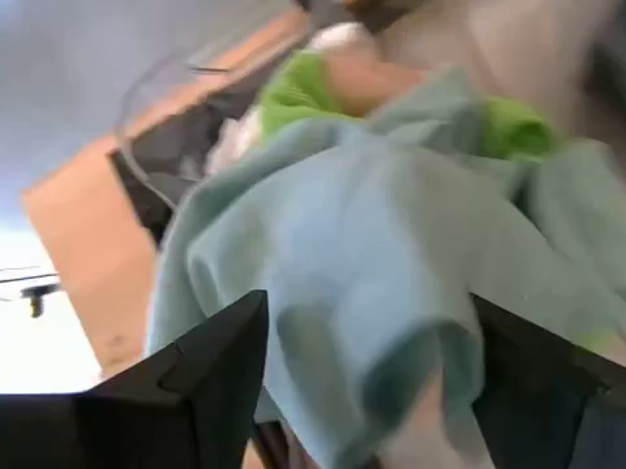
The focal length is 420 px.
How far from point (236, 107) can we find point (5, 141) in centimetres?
131.0

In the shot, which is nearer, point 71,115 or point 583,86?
point 583,86

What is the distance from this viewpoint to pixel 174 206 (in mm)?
316

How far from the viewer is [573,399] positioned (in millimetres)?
60

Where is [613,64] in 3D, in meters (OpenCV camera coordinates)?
(0.140, -0.079, 0.192)

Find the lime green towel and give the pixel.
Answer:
(298, 91)

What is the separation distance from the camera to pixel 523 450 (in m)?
0.073

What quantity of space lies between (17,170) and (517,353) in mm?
1519

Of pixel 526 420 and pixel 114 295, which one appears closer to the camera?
pixel 526 420

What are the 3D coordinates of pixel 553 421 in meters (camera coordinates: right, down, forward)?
(0.038, 0.030, 0.065)

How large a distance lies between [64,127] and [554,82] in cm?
129.1

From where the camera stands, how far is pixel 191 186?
31.1 cm

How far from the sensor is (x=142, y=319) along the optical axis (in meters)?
0.345

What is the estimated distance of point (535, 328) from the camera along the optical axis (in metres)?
0.081

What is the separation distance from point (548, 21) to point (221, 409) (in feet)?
0.956

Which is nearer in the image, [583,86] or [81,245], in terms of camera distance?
[583,86]

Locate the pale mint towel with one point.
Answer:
(401, 248)

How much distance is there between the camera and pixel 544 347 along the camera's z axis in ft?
0.237

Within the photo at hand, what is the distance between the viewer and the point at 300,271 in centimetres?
10.8
